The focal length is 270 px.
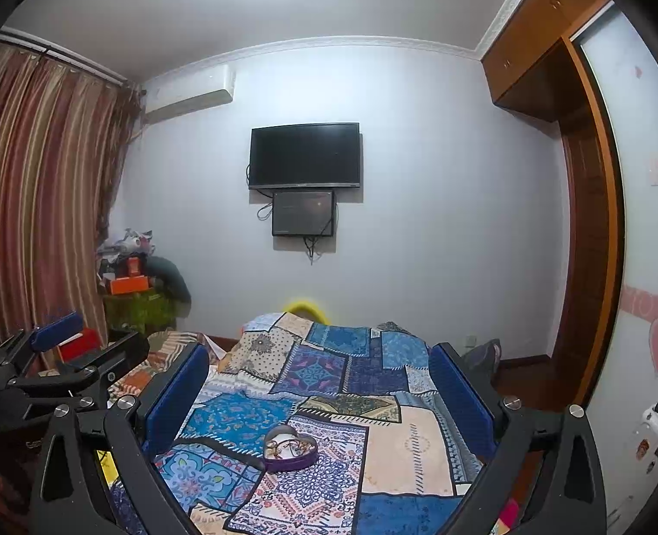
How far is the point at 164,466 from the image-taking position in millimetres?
293

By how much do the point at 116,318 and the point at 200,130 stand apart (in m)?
1.549

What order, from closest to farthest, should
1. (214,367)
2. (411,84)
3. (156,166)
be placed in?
(214,367) → (411,84) → (156,166)

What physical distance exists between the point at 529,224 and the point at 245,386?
2.022 m

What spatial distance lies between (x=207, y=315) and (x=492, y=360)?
2.038 meters

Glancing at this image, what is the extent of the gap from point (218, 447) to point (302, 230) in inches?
54.33

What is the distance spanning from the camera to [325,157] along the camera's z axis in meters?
1.576

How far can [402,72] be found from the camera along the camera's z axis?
150.9 centimetres

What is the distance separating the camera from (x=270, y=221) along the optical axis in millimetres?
1730

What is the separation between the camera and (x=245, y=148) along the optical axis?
168.7cm

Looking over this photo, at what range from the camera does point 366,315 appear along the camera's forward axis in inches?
68.45

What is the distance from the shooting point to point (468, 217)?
1592 millimetres

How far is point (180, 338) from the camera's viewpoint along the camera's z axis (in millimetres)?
1206

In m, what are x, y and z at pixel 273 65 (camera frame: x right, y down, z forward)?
(-0.407, -1.560, 1.587)

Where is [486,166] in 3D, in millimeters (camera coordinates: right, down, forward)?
(1107, -705, 1531)

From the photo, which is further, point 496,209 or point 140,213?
point 140,213

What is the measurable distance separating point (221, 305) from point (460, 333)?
5.702ft

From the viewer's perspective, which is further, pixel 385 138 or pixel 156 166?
pixel 156 166

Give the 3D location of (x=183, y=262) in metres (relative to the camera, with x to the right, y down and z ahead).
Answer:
(-1.105, -0.041, 1.825)

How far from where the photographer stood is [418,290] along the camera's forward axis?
1685mm

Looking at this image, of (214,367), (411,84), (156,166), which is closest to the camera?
(214,367)

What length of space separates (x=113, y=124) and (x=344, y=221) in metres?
2.145

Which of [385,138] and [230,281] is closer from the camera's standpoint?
[385,138]
